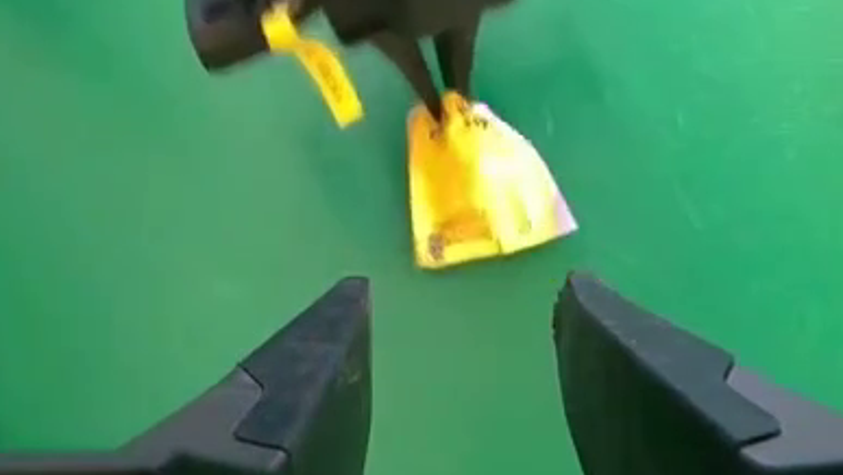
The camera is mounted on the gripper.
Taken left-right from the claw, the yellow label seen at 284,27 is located 2 inches to the left.
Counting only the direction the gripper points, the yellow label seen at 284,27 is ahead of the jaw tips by 7 inches.
